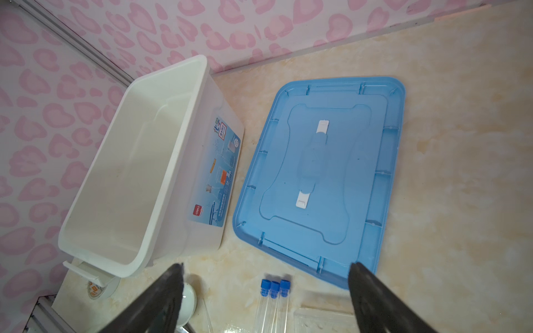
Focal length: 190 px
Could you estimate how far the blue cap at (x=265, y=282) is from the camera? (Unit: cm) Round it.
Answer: 30
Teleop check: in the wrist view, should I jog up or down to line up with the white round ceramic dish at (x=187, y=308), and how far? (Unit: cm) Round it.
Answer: 28 down
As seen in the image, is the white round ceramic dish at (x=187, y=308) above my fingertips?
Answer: no
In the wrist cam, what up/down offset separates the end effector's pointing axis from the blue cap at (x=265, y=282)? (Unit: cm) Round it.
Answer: 20 down
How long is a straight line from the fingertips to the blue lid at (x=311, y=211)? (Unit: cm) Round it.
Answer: 24
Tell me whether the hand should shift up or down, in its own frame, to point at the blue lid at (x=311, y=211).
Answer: down
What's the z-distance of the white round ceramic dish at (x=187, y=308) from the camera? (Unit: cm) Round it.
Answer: 34
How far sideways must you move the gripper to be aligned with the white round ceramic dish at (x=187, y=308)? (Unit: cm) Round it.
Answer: 14 to the left
